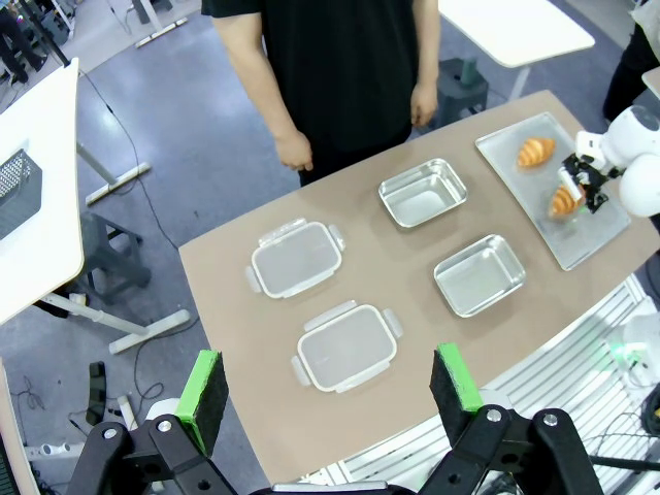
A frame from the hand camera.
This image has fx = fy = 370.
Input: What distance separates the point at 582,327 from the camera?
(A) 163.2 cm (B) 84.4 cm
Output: B
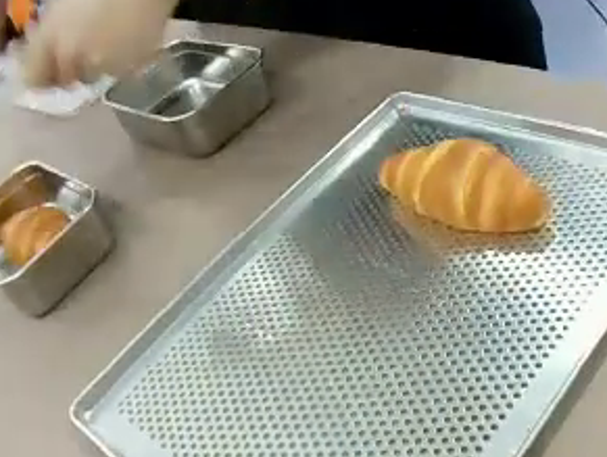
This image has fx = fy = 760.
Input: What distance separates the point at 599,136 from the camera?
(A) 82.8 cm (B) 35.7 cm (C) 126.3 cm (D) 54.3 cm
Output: D
